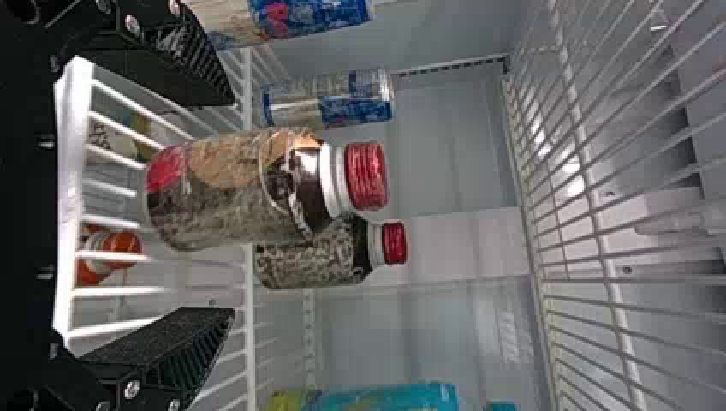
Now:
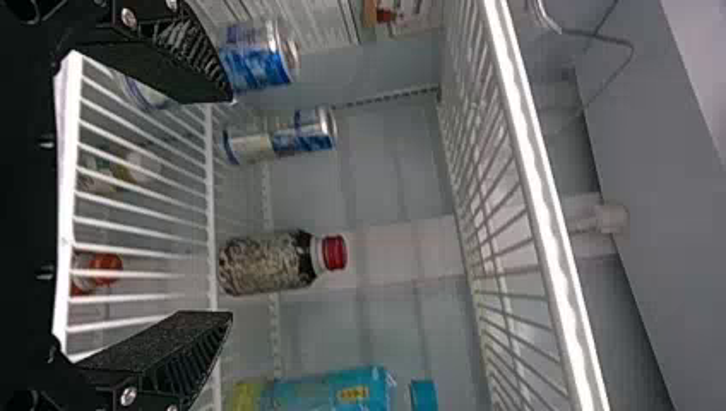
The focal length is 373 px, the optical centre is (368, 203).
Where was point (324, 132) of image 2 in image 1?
[384, 99]
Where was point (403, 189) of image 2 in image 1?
[458, 174]
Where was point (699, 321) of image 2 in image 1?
out of view
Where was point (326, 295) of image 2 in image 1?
[368, 293]
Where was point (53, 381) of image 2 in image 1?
on the gripper
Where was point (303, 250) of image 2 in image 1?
[359, 239]
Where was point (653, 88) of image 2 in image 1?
out of view
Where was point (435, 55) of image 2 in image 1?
[513, 15]
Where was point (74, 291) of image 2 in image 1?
[86, 276]
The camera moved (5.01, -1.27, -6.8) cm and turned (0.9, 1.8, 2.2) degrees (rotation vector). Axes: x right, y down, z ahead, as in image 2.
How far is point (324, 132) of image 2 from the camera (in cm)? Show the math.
Match in image 1: (384, 99)
Lens distortion: small
Without the rotation = (384, 99) rotated by (-0.9, -1.8, -2.2) degrees = (368, 105)
Shift in x = 368 - 324 = 44 px
Pixels from centre = 368 - 368 = 0 px
Depth = (focal length * move right - pixels from centre * move ahead) / shift = (373 * 5.01 - 0 * (-6.8)) / 44 = (1868.73 - 0) / 44 = 1868.73 / 44 = 42.5 cm
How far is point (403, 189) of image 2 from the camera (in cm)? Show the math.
Match in image 1: (458, 174)
Lens distortion: small
Without the rotation = (458, 174) rotated by (-0.9, -1.8, -2.2) degrees = (445, 177)
Shift in x = 445 - 403 = 42 px
Pixels from centre = 445 - 368 = 77 px
Depth = (focal length * move right - pixels from centre * move ahead) / shift = (373 * 5.01 - 77 * (-6.8)) / 42 = (1868.73 - (-523.6)) / 42 = 2392.33 / 42 = 57.0 cm
